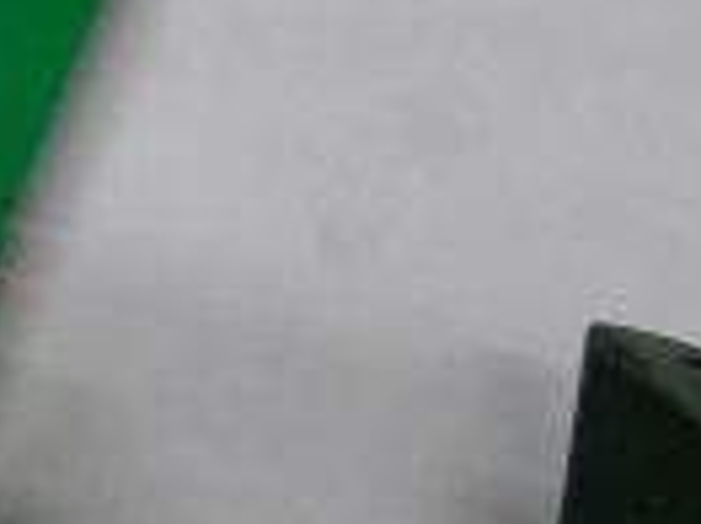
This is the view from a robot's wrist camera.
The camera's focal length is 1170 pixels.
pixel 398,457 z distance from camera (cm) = 11.3
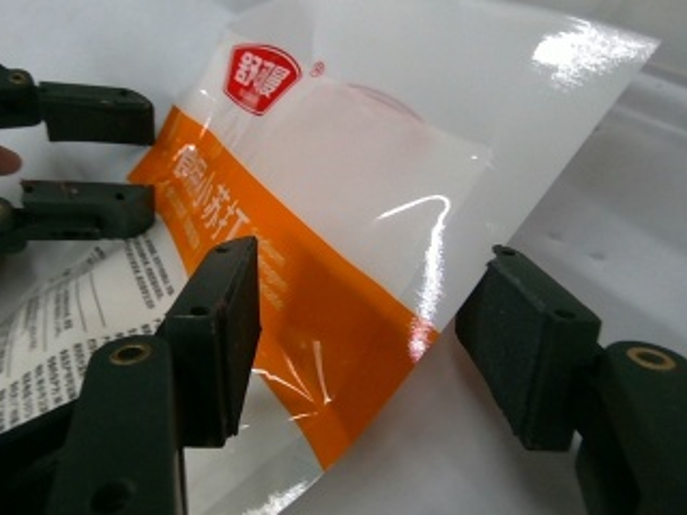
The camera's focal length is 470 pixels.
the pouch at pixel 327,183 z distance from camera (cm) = 11.9
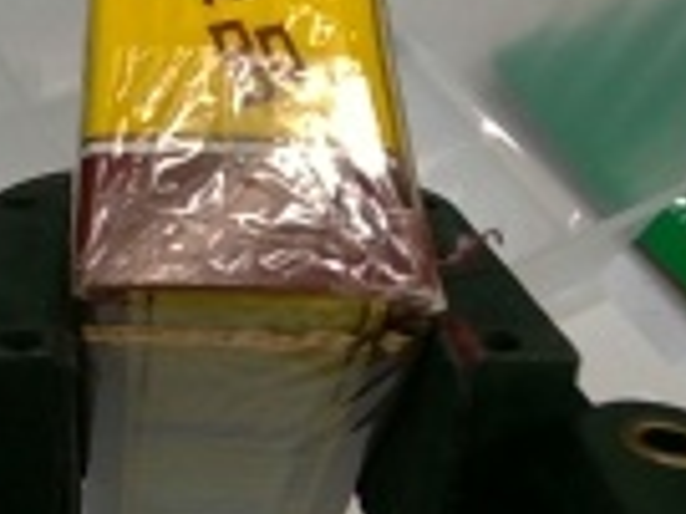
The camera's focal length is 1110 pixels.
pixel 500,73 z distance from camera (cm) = 36.4
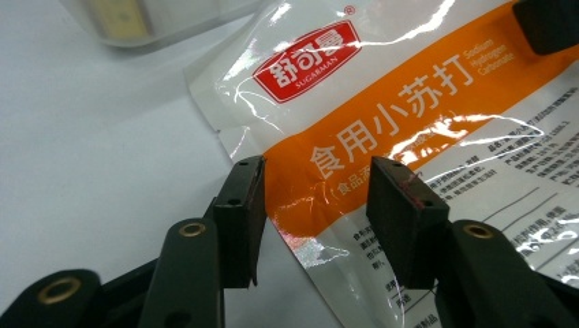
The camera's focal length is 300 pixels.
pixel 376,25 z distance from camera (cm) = 12.4
